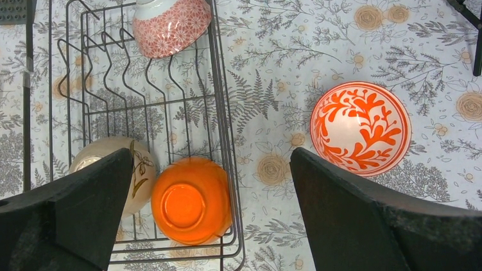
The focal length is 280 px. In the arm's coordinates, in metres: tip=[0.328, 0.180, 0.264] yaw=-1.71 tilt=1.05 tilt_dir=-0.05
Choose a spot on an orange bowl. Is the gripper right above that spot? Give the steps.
Orange bowl: at (191, 201)
Where the gripper would land: (241, 163)
Offset right in the image ≈ -0.054 m
Offset up in the image ≈ -0.046 m
Image right, in the arm's axes = (cos(yaw), sin(yaw)) = (cos(-1.71), sin(-1.71)) = (-0.139, -0.990)
Image up, in the arm's axes = (-sin(yaw), cos(yaw)) = (0.990, -0.139)
Move = offset right * image right + offset up * image up = -0.054 * (-0.139, -0.990) + (-0.046) * (0.990, -0.139) = (-0.038, 0.060) m
Goal = tip + move = (0.328, 0.180) + (-0.038, 0.060) = (0.290, 0.240) m
Length of the move = sqrt((-0.038)^2 + 0.060^2) = 0.071 m
Lined up (within 0.02 m)? 0.071 >= 0.02, so no
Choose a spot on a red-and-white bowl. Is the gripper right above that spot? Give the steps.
Red-and-white bowl: at (361, 127)
Where the gripper would land: (241, 163)
Offset right in the image ≈ 0.163 m
Offset up in the image ≈ 0.046 m
Image right, in the arm's axes = (cos(yaw), sin(yaw)) = (cos(-1.71), sin(-1.71)) = (-0.139, -0.990)
Image up, in the arm's axes = (-sin(yaw), cos(yaw)) = (0.990, -0.139)
Move = offset right * image right + offset up * image up = 0.163 * (-0.139, -0.990) + 0.046 * (0.990, -0.139) = (0.023, -0.168) m
Goal = tip + move = (0.328, 0.180) + (0.023, -0.168) = (0.351, 0.012) m
Length of the move = sqrt(0.023^2 + (-0.168)^2) = 0.170 m
Lined up (within 0.02 m)? 0.170 >= 0.02, so no
